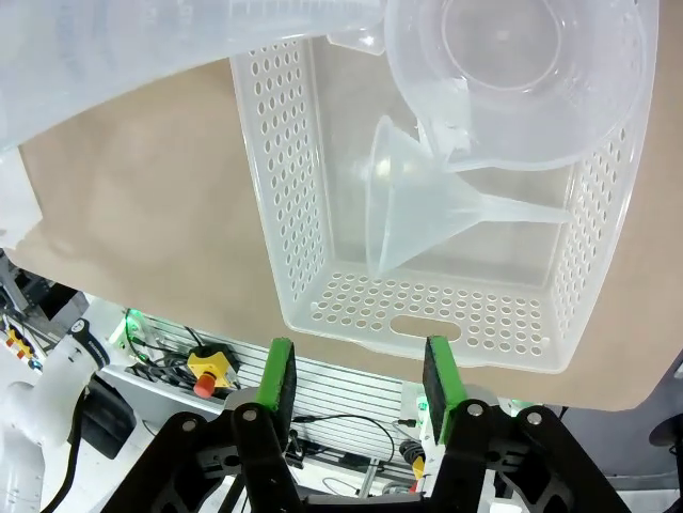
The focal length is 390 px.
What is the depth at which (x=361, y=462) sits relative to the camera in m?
0.87

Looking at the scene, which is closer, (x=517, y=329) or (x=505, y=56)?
(x=505, y=56)

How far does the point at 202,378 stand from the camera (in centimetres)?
71.0

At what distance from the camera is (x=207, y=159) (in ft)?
1.07

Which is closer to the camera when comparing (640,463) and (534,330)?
(534,330)

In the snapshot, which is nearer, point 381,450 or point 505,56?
point 505,56

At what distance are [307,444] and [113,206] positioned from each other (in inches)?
28.64

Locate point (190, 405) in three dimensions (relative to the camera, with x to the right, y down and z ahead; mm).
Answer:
(-385, 359, 875)

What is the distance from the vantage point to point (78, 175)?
399mm

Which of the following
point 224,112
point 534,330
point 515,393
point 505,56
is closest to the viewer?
point 505,56

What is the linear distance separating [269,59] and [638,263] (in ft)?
1.02

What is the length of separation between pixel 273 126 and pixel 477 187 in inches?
5.83

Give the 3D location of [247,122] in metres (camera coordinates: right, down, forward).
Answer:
(-0.055, -0.079, 0.205)

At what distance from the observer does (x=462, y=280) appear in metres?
0.32

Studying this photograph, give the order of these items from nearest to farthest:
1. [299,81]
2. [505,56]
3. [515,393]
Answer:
[505,56], [299,81], [515,393]

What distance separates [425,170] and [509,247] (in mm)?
90

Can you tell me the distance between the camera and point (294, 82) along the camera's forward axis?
0.771ft

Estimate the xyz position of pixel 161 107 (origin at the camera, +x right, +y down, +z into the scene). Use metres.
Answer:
(-0.166, -0.141, 0.307)

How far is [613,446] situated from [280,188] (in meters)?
2.25

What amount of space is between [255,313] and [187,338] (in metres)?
0.46

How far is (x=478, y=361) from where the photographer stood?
25.7 cm

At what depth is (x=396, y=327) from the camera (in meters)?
0.30

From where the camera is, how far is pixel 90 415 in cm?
211.1
